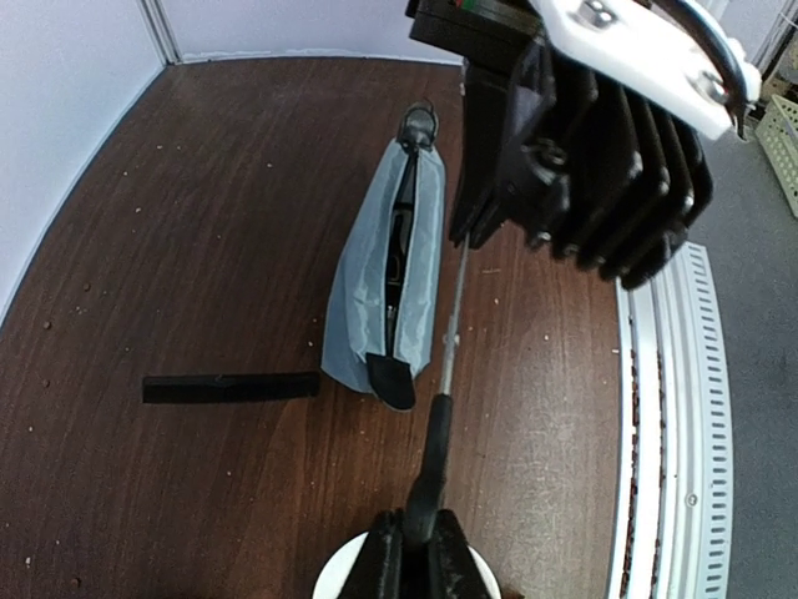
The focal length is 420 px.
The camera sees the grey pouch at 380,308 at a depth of 10.5in.
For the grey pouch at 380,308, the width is 2.6in.
